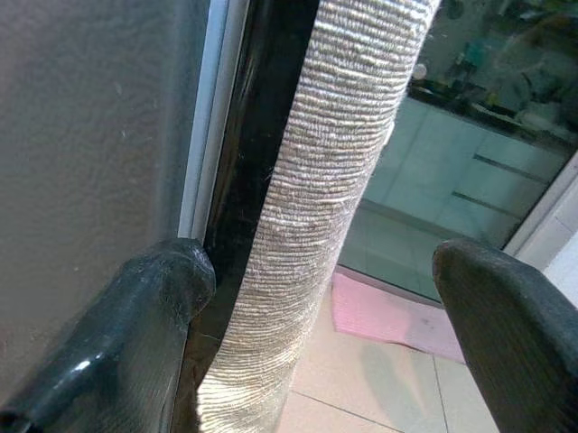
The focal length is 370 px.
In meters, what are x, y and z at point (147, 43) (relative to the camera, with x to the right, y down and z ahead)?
(-0.033, -0.039, 0.082)

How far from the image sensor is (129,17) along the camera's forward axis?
0.262ft

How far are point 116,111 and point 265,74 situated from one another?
4.0 centimetres

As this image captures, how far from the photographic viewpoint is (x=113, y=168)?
0.094 meters

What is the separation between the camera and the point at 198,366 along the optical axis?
4.38 inches

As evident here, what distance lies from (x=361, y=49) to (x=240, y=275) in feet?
0.200

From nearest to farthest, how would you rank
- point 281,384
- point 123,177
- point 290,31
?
point 290,31 < point 123,177 < point 281,384

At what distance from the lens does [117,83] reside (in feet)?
0.283

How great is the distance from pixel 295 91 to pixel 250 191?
0.025 m

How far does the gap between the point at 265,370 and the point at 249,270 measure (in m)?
0.050

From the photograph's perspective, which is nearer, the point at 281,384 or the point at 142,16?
the point at 142,16

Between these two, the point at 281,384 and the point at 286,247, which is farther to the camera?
the point at 281,384

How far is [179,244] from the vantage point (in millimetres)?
89

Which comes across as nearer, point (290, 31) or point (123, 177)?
point (290, 31)

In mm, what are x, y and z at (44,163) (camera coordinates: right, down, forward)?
(-66, -14, 97)

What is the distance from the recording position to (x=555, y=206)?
105.6cm

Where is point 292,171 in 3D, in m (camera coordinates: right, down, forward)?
(0.000, -0.011, 0.086)

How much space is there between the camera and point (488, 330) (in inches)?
2.95

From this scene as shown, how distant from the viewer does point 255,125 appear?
0.257ft

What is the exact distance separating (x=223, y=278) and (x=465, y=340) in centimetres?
6.1

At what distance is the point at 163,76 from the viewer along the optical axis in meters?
0.086

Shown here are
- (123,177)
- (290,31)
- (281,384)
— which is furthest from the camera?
(281,384)
